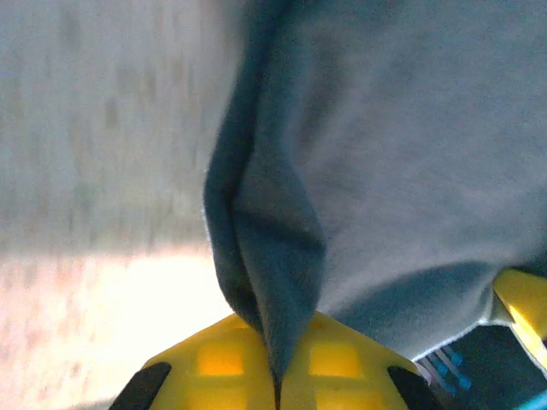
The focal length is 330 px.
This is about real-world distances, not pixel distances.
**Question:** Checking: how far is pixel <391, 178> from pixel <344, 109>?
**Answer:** Around 37 millimetres.

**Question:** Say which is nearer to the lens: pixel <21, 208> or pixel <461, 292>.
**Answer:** The nearer one is pixel <21, 208>.

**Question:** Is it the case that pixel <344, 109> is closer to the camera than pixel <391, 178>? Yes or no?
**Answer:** yes

